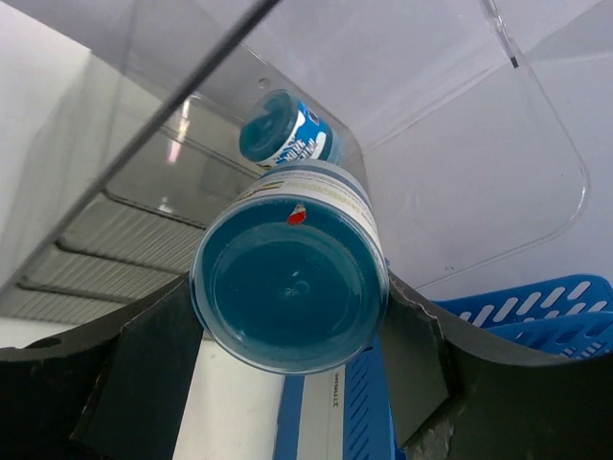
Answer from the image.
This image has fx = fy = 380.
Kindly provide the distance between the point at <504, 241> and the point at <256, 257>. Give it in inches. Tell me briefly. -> roughly 20 inches
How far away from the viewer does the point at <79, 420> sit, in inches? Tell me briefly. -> Estimated at 3 inches.
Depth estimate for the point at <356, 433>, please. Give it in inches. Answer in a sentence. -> It's roughly 12 inches from the lens.
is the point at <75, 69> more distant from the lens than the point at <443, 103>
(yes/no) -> No
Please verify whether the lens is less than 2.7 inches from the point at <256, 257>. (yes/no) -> No
